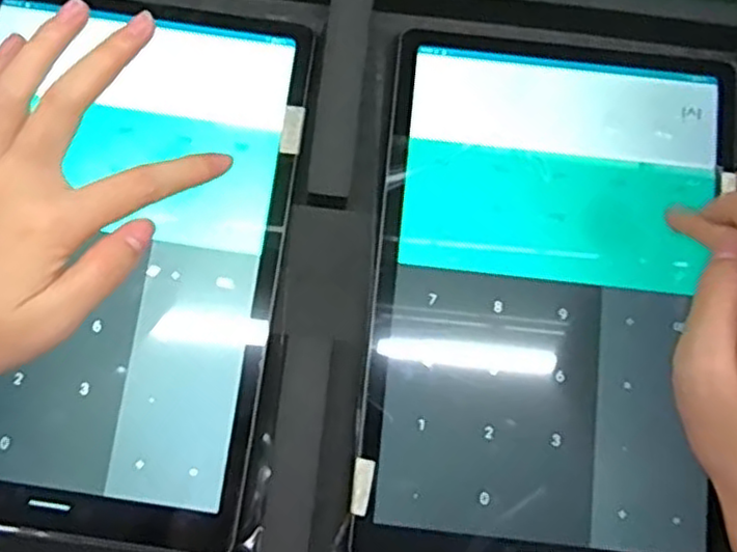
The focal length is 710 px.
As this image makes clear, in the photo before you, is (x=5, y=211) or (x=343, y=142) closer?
(x=5, y=211)

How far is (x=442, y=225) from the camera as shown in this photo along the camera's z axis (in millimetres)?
342

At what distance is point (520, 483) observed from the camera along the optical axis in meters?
0.33

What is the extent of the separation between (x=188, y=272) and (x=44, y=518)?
126 mm

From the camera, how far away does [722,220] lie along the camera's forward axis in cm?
28.9

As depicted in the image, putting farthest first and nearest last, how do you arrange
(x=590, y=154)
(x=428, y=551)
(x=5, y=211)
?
(x=590, y=154)
(x=428, y=551)
(x=5, y=211)

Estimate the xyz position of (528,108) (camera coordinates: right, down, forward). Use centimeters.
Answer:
(7.7, -8.2, 35.5)

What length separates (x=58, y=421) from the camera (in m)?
0.31

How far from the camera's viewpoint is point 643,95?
357mm

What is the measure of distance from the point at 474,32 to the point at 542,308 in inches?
5.56

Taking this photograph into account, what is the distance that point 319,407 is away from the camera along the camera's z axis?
31.0cm

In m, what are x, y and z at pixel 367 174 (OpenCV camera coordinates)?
(-0.001, -0.049, 0.343)

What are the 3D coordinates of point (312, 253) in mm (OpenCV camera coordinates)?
(-28, -11, 339)

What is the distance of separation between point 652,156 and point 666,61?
0.05m

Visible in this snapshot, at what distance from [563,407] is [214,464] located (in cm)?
16.0

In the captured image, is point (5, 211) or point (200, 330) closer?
point (5, 211)

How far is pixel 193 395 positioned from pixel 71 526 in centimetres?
7.8

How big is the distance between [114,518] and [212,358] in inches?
3.22

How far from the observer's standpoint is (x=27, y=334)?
0.848ft

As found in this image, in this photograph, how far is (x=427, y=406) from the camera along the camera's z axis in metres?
0.33

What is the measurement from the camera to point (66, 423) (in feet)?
1.03

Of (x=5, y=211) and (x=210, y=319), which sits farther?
(x=210, y=319)

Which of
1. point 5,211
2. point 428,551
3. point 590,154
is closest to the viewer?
point 5,211
